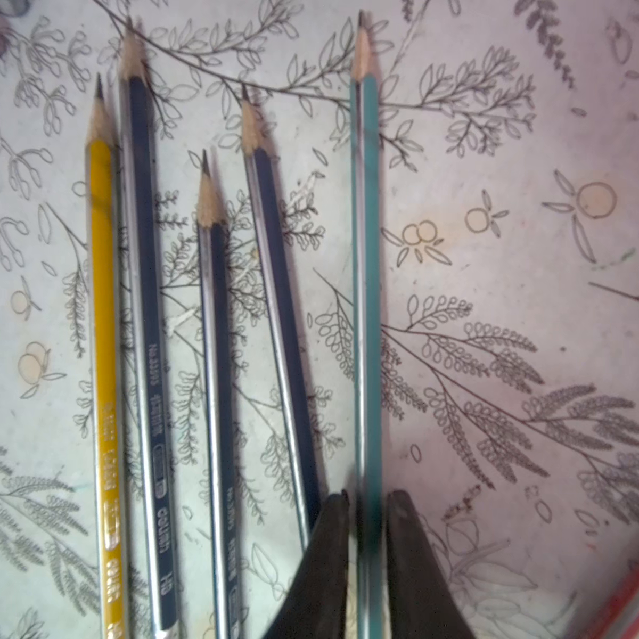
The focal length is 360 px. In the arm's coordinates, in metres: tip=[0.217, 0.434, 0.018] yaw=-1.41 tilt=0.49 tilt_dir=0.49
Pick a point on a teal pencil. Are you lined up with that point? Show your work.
Teal pencil: pixel (367, 278)
Going straight down, the gripper lands at: (368, 516)
Error right in the image ≈ 0.000 m
Error up in the image ≈ 0.060 m
Image right, in the arm's axes = (cos(yaw), sin(yaw)) = (cos(-1.41), sin(-1.41)) = (0.160, -0.987)
Image up, in the arm's axes = (-sin(yaw), cos(yaw)) = (0.987, 0.160)
Move = error right * image right + error up * image up = 0.000 * (0.160, -0.987) + 0.060 * (0.987, 0.160) = (0.059, 0.010) m
Target = tip + move = (0.217, 0.434) + (0.059, 0.010) = (0.276, 0.444) m
Distance to move = sqrt(0.059^2 + 0.010^2) = 0.060 m
Lined up (within 0.02 m)? 0.060 >= 0.02, so no
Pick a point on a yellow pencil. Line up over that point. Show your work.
Yellow pencil: pixel (101, 331)
Going straight down, the gripper lands at: (368, 516)
Error right in the image ≈ -0.078 m
Error up in the image ≈ 0.045 m
Image right, in the arm's axes = (cos(yaw), sin(yaw)) = (cos(-1.41), sin(-1.41)) = (0.160, -0.987)
Image up, in the arm's axes = (-sin(yaw), cos(yaw)) = (0.987, 0.160)
Move = error right * image right + error up * image up = -0.078 * (0.160, -0.987) + 0.045 * (0.987, 0.160) = (0.032, 0.084) m
Target = tip + move = (0.217, 0.434) + (0.032, 0.084) = (0.249, 0.518) m
Distance to move = sqrt(0.032^2 + 0.084^2) = 0.090 m
Lined up already (within 0.02 m)? 0.090 >= 0.02, so no
